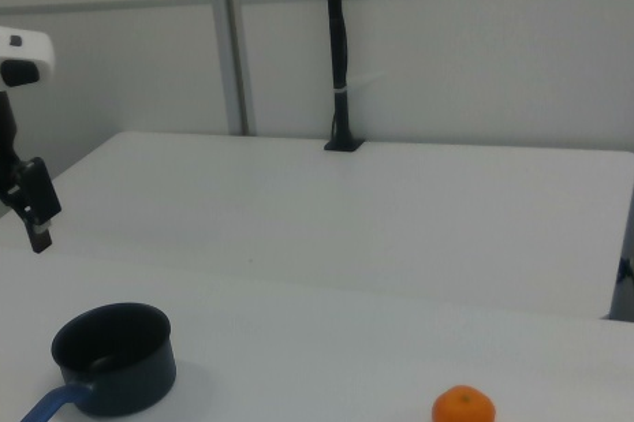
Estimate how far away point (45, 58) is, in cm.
72.7
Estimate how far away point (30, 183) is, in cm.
77.1
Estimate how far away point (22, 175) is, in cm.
76.4
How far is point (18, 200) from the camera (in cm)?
80.2
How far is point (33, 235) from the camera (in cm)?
82.4
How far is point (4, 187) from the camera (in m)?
0.802
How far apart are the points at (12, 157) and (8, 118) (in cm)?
3.7
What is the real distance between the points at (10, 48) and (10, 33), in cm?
3.4
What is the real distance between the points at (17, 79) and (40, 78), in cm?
2.0
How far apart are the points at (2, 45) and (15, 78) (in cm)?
3.0
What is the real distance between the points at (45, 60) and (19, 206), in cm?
14.6
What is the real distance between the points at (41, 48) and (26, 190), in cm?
12.8
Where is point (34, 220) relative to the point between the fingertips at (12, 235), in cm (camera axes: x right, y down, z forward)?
3.6, -0.9, -5.8
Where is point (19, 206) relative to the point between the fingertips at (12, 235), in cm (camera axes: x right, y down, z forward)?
2.3, -2.1, -6.7
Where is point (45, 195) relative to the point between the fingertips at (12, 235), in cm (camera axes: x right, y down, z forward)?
4.9, -3.1, -6.9
